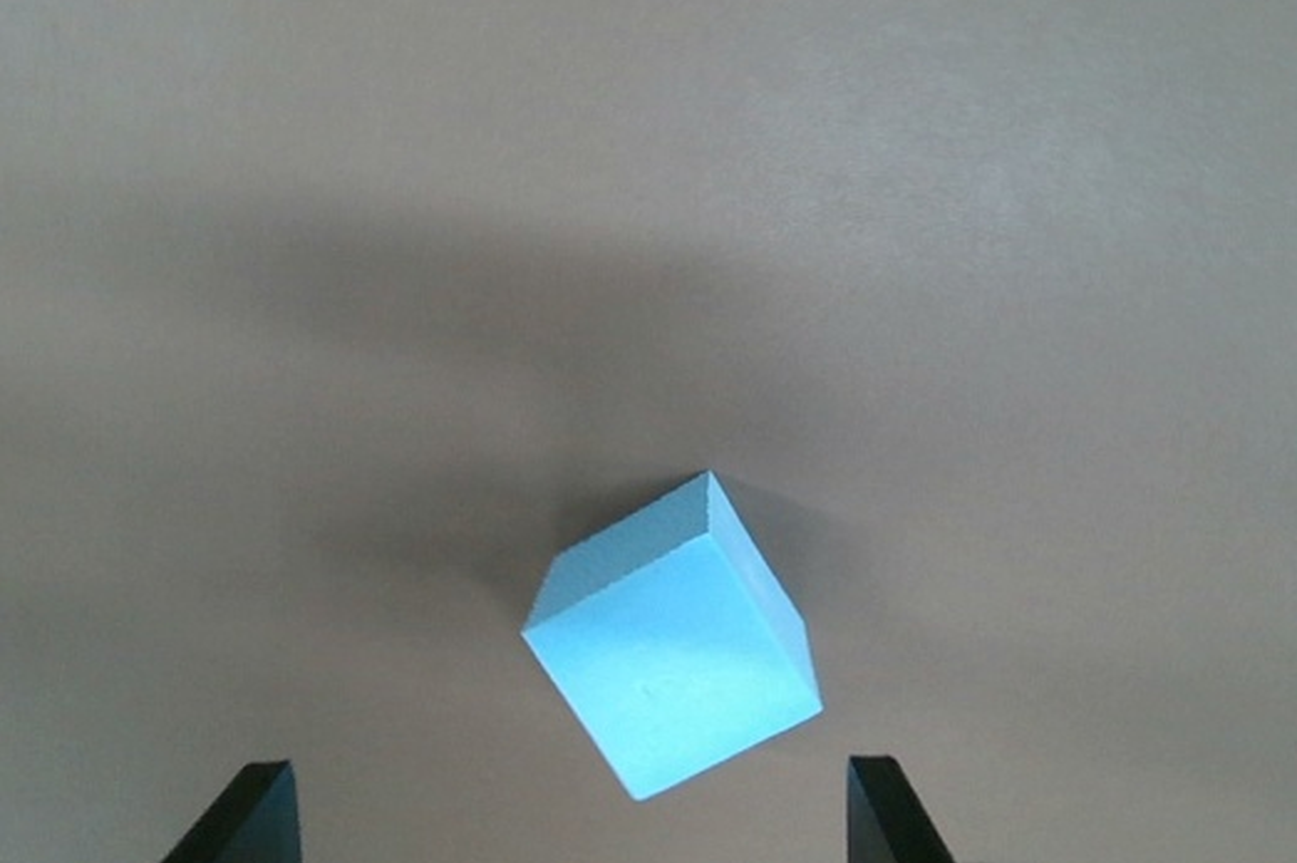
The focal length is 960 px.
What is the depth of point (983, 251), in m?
0.281
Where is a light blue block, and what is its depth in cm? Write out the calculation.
Pixel: (665, 628)
Edges: (608, 529), (733, 752)
Span in pixels = √((733 − 608)² + (752 − 529)²) = 256 px
Physical span ≈ 7.3 cm
Distance = focal length × physical span / span in pixels = 960 × 7.3 / 256 = 27.4 cm
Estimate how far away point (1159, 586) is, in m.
0.298
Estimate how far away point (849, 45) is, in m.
0.272
